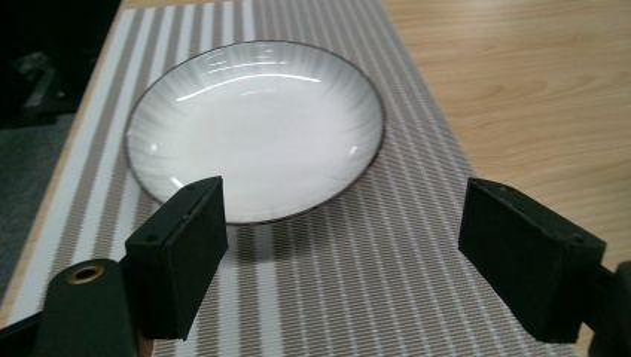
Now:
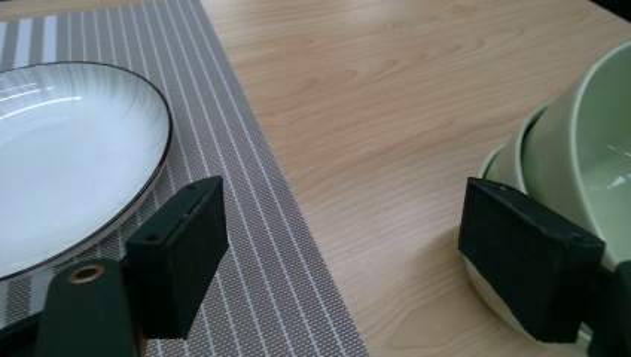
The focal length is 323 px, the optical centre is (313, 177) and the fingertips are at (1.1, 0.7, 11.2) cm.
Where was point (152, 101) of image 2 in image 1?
[356, 86]
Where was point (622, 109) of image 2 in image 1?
out of view
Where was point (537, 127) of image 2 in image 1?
out of view
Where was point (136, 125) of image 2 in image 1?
[334, 106]
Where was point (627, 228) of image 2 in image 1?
out of view
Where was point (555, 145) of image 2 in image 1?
out of view
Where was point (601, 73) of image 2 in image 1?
out of view
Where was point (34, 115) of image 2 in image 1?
[247, 84]
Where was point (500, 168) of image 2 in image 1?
out of view
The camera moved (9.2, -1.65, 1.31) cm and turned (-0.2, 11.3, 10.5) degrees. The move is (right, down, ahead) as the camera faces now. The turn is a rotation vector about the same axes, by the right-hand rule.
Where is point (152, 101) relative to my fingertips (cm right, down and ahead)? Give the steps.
In image 1: (356, 86)
Lens distortion: small
With the camera's turn undone = (356, 86) rotated by (0.2, -11.3, -10.5) degrees = (275, 84)
Shift in x = 275 - 152 = 123 px
Pixels from centre = 275 - 313 = -38 px
Depth = (focal length * move right - pixels from centre * move ahead) / shift = (323 * 9.2 - (-38) * 1.31) / 123 = (2971.6 - (-49.78)) / 123 = 3021.38 / 123 = 24.6 cm
Right of the camera = (x - centre x) * depth / focal length = (152 - 313) * 24.6 / 323 = -12.3 cm
Down from the camera = (y - centre y) * depth / focal length = (101 - 177) * 24.6 / 323 = -5.8 cm
Offset = (right, down, depth) - fingertips = (-12.3, -5.8, 24.6) - (1.1, 0.7, 11.2) = (-13.4, -6.5, 13.4) cm
Between the fingers? no
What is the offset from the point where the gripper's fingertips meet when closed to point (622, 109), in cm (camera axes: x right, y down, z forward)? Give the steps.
In image 1: out of view, so can't triangulate
Estimated depth: about 16.2 cm
Right of the camera = (x - centre x) * depth / focal length = (622 - 313) * 16.2 / 323 = 15.5 cm
Down from the camera = (y - centre y) * depth / focal length = (109 - 177) * 16.2 / 323 = -3.4 cm
Offset = (right, down, depth) - fingertips = (15.5, -3.4, 16.2) - (1.1, 0.7, 11.2) = (14.4, -4.1, 5.0) cm
Between the fingers? no
